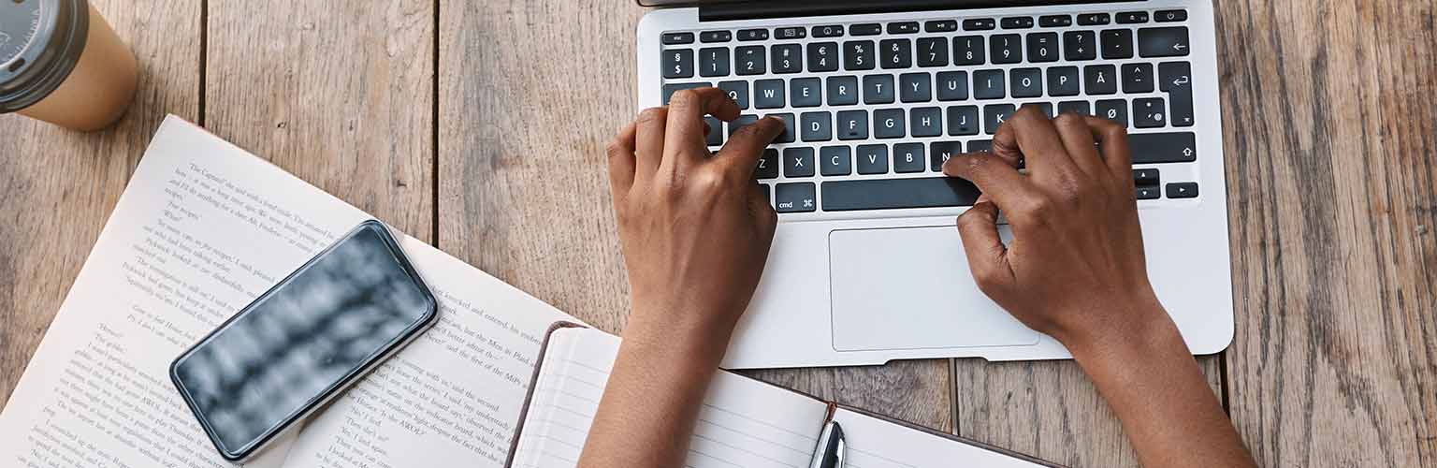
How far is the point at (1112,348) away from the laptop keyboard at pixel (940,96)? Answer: 153 millimeters
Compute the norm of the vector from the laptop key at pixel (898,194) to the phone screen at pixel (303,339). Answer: 318 millimeters
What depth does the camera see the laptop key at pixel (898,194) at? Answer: 688 millimeters
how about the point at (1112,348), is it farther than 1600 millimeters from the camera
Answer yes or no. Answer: No
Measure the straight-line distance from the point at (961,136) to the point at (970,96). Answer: 21 millimeters
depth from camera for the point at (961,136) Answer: 692 millimeters
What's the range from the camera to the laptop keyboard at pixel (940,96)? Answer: 695 millimeters
